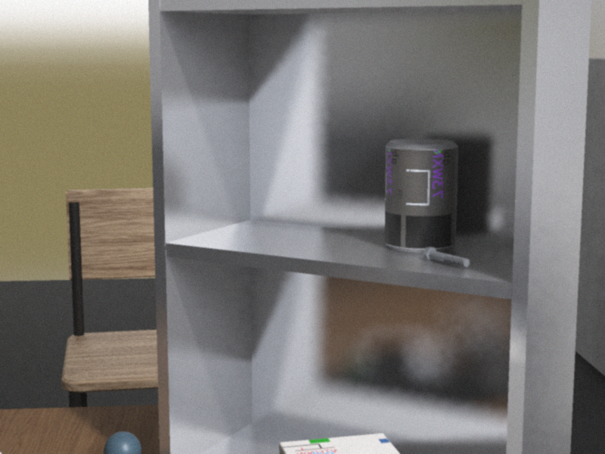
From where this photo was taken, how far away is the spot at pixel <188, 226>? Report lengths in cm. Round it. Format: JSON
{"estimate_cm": 115}

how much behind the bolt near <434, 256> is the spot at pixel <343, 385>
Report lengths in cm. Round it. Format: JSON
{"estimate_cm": 22}

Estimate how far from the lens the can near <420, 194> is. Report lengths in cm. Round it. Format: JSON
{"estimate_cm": 105}

